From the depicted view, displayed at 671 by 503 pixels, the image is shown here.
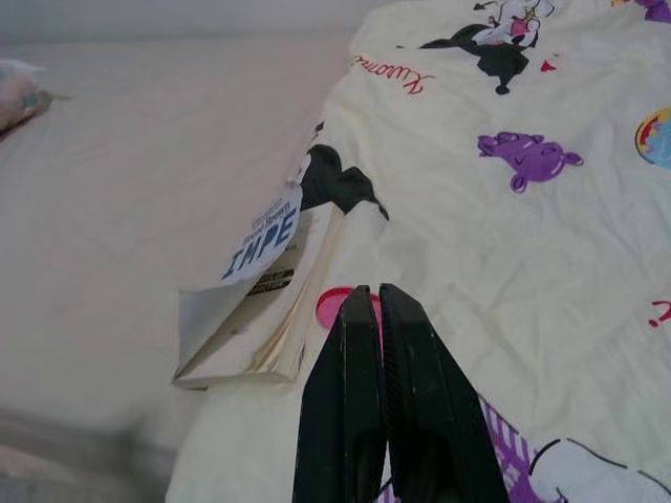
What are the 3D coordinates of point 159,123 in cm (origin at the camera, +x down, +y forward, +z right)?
(-22.2, 76.4, -31.9)

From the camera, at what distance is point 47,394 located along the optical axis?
42.8cm

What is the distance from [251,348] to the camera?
1.163 ft

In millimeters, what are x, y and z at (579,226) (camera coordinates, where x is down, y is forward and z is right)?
(-18, 401, 229)

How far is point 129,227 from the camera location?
0.572 metres

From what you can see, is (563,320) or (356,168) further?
(356,168)

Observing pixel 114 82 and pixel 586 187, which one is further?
pixel 114 82

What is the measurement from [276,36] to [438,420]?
38.54 inches

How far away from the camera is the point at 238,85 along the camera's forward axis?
794mm

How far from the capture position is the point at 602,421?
28.6 cm

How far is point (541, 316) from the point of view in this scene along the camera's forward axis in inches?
13.52

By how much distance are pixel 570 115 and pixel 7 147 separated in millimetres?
936

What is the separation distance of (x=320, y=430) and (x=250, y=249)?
40.4cm

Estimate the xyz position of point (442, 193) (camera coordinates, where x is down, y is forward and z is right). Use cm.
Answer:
(-5.6, 44.9, 11.2)

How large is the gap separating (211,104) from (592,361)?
71.0cm

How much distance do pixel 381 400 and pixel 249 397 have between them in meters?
0.285

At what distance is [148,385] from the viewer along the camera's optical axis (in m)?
0.413

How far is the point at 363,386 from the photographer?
0.072 m

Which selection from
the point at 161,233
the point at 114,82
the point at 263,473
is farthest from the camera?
the point at 114,82

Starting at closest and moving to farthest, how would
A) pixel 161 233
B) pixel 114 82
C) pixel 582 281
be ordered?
pixel 582 281, pixel 161 233, pixel 114 82

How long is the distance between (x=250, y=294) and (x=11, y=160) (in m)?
0.650

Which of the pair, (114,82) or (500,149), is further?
(114,82)

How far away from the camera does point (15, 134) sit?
808mm
